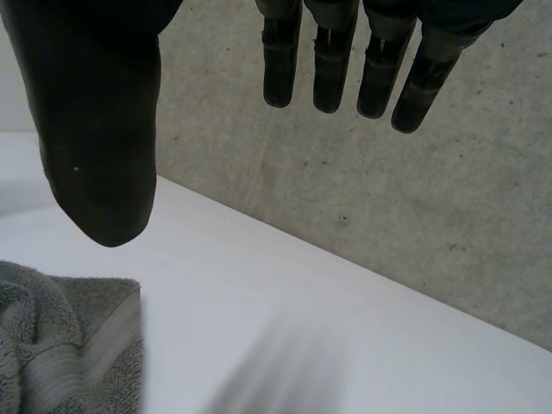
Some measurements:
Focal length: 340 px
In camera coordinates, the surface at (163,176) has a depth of 81.1 centimetres.
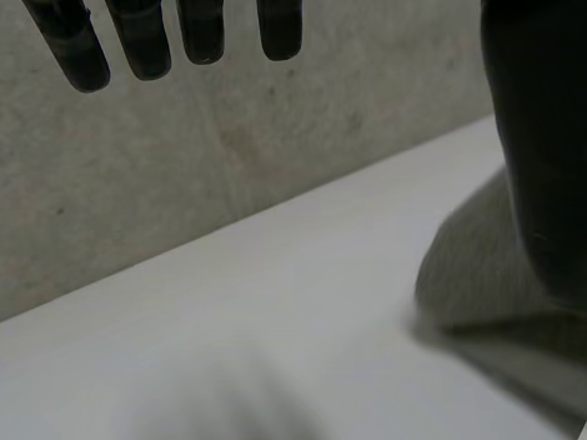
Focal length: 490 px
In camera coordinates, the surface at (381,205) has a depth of 59.1 centimetres.
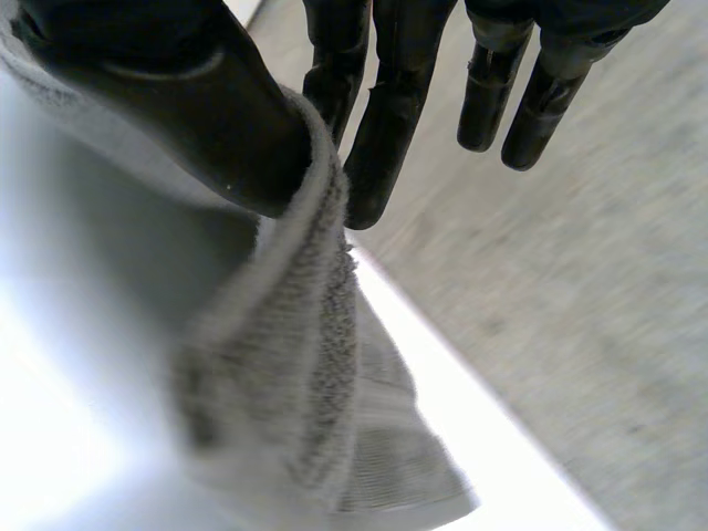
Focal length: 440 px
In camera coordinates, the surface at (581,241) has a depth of 56.4 centimetres.
